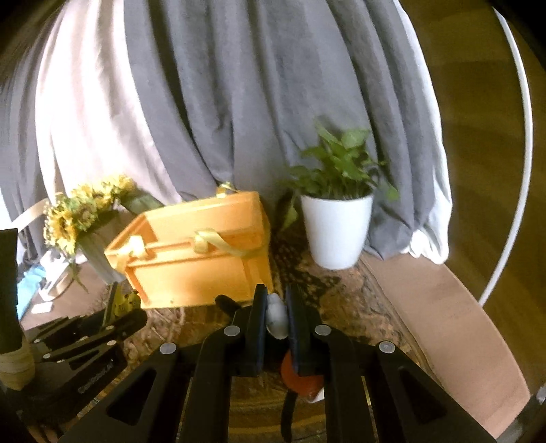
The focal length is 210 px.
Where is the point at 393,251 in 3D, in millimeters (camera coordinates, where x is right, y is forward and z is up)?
(259, 413, -37)

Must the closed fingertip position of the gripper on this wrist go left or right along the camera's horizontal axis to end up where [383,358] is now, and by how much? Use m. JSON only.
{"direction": "right", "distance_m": 0.034}

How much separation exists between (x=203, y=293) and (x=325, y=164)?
0.312 m

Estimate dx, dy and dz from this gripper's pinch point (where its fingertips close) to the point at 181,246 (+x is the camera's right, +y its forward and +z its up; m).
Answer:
(-0.145, 0.166, 0.018)

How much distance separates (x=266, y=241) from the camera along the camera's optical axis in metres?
0.340

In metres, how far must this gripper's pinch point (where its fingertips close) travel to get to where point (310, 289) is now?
0.263

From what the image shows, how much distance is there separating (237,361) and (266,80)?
0.511m

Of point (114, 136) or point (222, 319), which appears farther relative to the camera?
point (114, 136)

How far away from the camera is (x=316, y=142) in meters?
0.435

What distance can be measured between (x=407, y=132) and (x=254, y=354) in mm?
415

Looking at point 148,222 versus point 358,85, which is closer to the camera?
point 358,85

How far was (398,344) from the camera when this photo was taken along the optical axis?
241mm

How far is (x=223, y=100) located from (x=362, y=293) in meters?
0.512

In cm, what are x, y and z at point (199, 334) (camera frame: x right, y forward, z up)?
(-12.7, 30.3, -16.5)

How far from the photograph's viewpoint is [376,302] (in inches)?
12.75

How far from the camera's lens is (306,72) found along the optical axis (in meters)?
0.333

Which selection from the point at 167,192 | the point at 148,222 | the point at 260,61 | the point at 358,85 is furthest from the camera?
the point at 167,192

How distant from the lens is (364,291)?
35.2 cm

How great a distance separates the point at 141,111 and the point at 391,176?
2.148ft

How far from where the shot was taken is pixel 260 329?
7.8 centimetres

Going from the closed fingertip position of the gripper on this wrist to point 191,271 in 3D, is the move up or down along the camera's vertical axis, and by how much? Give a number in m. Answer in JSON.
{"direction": "down", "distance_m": 0.025}

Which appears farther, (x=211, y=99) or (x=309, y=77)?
(x=211, y=99)

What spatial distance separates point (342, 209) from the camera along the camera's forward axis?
33.7 cm

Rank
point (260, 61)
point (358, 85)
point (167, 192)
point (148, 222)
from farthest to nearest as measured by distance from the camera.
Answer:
point (167, 192), point (148, 222), point (260, 61), point (358, 85)

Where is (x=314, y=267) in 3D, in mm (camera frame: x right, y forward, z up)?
(79, 432, -69)

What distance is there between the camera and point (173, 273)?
12.93 inches

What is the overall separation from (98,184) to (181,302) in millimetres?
351
